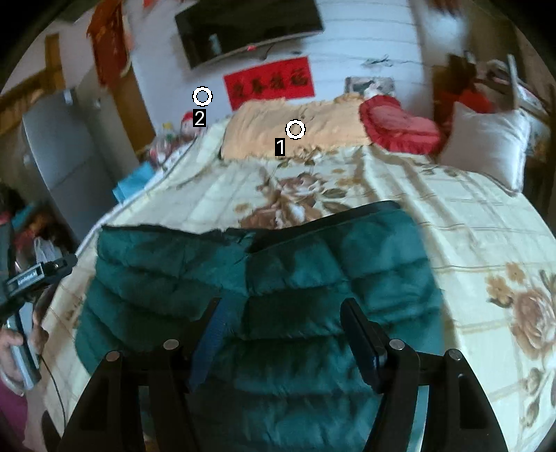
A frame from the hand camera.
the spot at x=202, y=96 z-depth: 101 cm
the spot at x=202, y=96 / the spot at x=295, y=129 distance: 71 cm
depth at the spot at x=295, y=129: 80 cm
